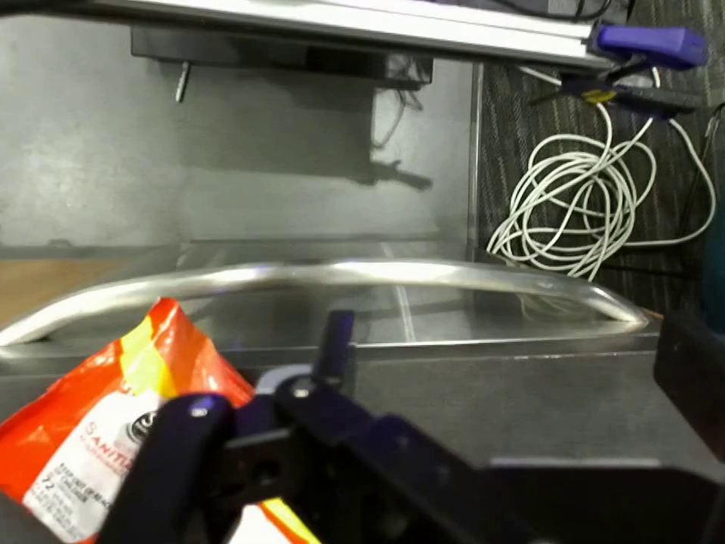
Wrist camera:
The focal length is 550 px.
Can you tell how far the pack at pixel (103, 440) is from the camera in cm?
33.1
Can you tell how far the surface at (674, 180) is from the camera in cm?
139.9
Can you tell how far the surface at (687, 432) is from the camera in cm?
42.4
Can you tell how far the surface at (437, 497) is from the camera in cm?
7.8
Can you tell how far the surface at (237, 462) is from the camera in cm?
11.0
Can you tell how far the surface at (76, 137) is from the camera in cm?
125.2
Is the camera more than 69 cm away from the surface at (530, 251)?
Yes
Roughly how far is the pack at pixel (103, 440) from the surface at (237, 462) in the actual scene in cm?
26.0
